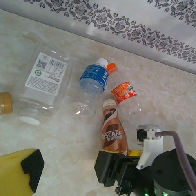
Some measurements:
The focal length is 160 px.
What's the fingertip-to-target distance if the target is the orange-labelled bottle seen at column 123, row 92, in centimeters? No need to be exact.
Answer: Approximately 32 cm
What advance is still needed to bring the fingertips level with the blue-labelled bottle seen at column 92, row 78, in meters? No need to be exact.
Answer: Approximately 0.28 m
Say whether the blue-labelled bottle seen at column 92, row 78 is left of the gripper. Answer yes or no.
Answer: Yes
